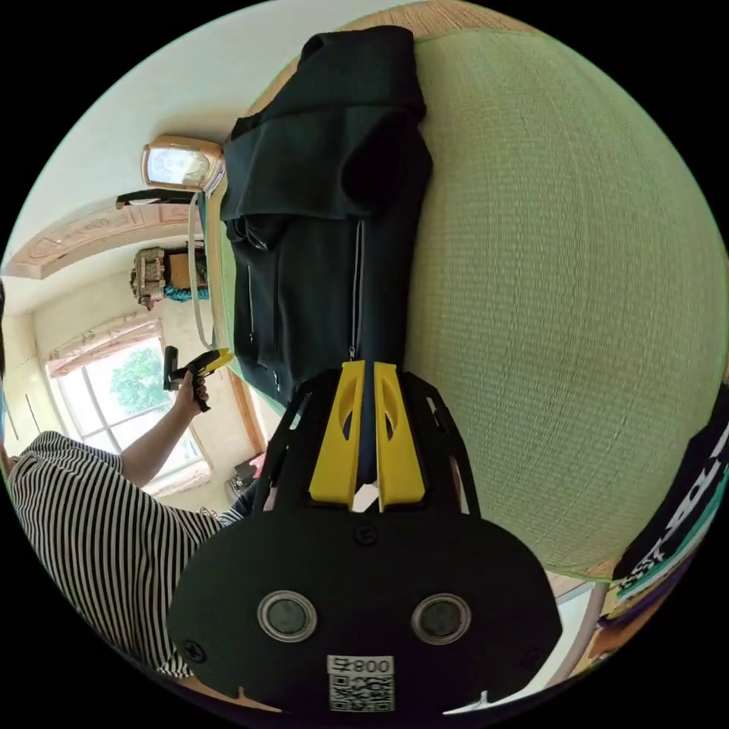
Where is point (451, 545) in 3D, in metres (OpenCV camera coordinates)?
(0.021, 0.044, 0.041)

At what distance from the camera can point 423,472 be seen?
6.6 cm

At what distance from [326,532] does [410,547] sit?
0.069 ft

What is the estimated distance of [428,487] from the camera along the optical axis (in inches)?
2.43

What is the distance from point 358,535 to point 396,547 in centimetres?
1.0

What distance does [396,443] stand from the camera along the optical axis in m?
0.076

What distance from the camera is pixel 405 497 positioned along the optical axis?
60 millimetres

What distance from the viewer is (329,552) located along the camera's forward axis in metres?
0.040

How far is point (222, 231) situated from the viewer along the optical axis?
1.500ft

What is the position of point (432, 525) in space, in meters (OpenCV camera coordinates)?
(0.017, 0.040, 0.046)

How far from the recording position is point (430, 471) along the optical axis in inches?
2.60

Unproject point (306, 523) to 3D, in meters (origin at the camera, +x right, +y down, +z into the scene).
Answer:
(-0.016, 0.039, 0.045)

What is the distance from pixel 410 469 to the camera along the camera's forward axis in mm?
67

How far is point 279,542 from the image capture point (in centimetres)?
4.0
